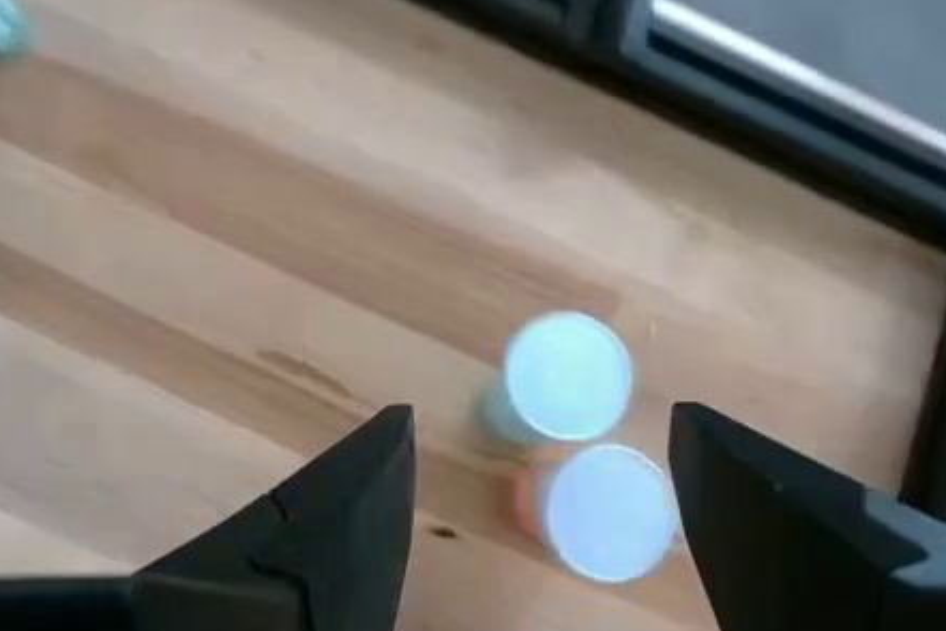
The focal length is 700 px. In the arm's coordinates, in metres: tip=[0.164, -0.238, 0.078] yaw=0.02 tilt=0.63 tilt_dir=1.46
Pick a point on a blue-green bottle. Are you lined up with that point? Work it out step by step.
Blue-green bottle: at (565, 378)
Going straight down, the gripper lands at: (527, 441)
Gap right in the image ≈ 0.007 m
Gap up in the image ≈ 0.012 m
Image right, in the arm's axes = (cos(yaw), sin(yaw)) = (cos(0.02), sin(0.02)) = (1.000, 0.020)
Image up, in the arm's axes = (-sin(yaw), cos(yaw)) = (-0.020, 1.000)
Move = gap right · image right + gap up · image up = 0.007 · (1.000, 0.020) + 0.012 · (-0.020, 1.000) = (0.007, 0.012) m
Target = tip + move = (0.164, -0.238) + (0.007, 0.012) = (0.171, -0.226) m
Distance to move = √(0.007² + 0.012²) = 0.014 m
Lined up (within 0.02 m)? 0.014 < 0.02, so yes
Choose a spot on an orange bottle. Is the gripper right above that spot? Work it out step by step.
Orange bottle: at (603, 509)
Going straight down, the gripper lands at: (527, 441)
Gap right in the image ≈ 0.014 m
Gap up in the image ≈ -0.013 m
Image right, in the arm's axes = (cos(yaw), sin(yaw)) = (cos(0.02), sin(0.02)) = (1.000, 0.020)
Image up, in the arm's axes = (-sin(yaw), cos(yaw)) = (-0.020, 1.000)
Move = gap right · image right + gap up · image up = 0.014 · (1.000, 0.020) + (-0.013) · (-0.020, 1.000) = (0.014, -0.013) m
Target = tip + move = (0.164, -0.238) + (0.014, -0.013) = (0.178, -0.251) m
Distance to move = √(0.014² + (-0.013)²) = 0.019 m
Lined up (within 0.02 m)? 0.019 < 0.02, so yes
